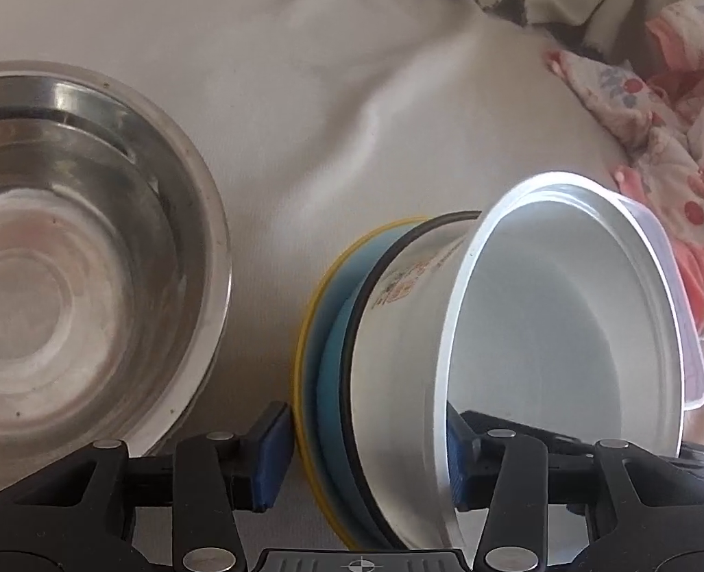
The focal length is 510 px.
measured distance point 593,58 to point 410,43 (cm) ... 35.6
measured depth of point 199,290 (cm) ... 16.6
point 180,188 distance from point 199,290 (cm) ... 4.3
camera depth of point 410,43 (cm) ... 39.0
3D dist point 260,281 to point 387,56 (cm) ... 22.6
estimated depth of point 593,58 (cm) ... 58.8
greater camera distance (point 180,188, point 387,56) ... point 387,56
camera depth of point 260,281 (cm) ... 23.7
